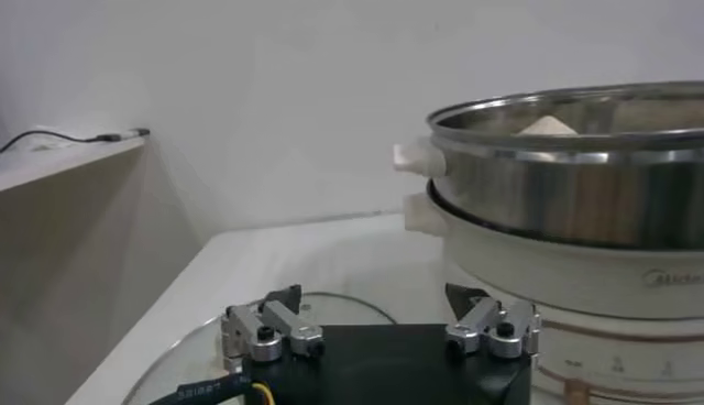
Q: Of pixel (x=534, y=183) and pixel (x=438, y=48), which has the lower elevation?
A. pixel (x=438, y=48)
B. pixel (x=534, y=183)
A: B
